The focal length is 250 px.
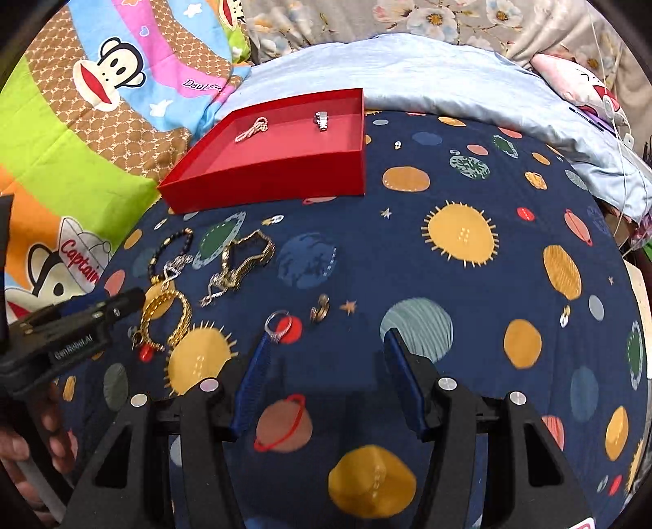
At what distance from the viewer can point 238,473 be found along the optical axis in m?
0.12

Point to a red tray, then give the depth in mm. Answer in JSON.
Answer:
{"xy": [269, 182], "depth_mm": 231}

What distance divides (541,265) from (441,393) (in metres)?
0.18

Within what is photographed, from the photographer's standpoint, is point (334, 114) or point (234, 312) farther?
point (334, 114)

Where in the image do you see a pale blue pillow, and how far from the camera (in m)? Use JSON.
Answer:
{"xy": [428, 77], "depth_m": 0.393}

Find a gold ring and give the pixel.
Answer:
(319, 311)

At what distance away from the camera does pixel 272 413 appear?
0.14 metres

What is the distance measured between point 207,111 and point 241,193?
34.0cm

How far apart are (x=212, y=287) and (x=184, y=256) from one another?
0.06 metres

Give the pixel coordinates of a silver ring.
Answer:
(278,321)

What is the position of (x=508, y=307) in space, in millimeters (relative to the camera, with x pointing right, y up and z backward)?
(133, -24, -150)

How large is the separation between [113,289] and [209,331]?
18.4 centimetres

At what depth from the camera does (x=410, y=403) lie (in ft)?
0.25

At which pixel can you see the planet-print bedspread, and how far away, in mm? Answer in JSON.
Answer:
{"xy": [460, 235], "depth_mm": 191}

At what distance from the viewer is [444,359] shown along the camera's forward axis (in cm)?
14.2

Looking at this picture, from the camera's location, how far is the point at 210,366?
0.17 meters

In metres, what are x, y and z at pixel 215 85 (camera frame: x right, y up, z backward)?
(-0.281, 0.474, -0.454)

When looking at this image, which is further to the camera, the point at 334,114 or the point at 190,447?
the point at 334,114

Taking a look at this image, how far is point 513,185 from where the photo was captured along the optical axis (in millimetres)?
219

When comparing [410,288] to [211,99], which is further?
[211,99]

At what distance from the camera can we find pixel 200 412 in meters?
0.06

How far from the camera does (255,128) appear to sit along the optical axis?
37.7 cm
